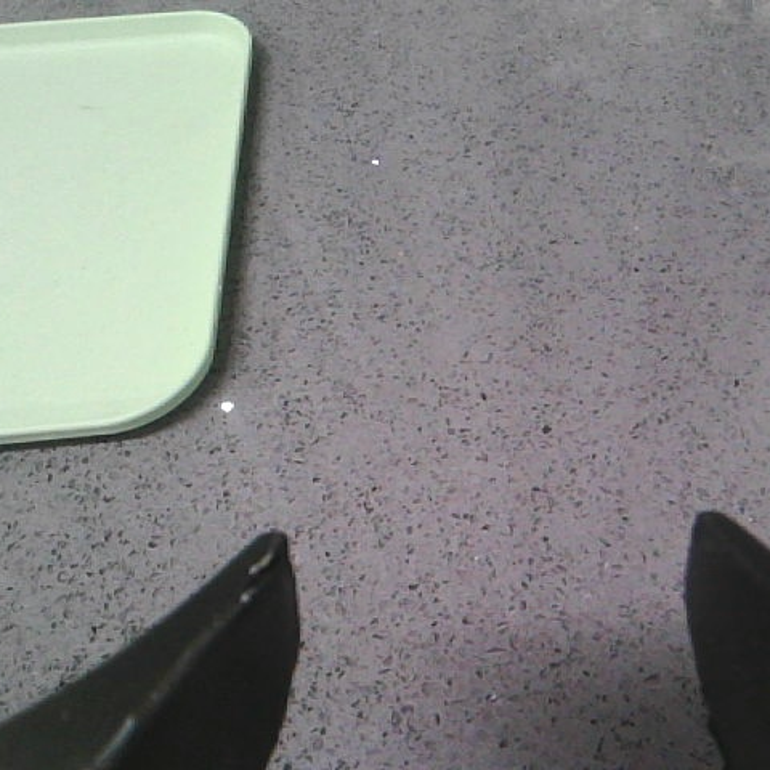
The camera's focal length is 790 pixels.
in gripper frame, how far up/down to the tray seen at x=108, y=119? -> up: 1.9 in
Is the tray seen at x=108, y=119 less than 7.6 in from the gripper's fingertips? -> no
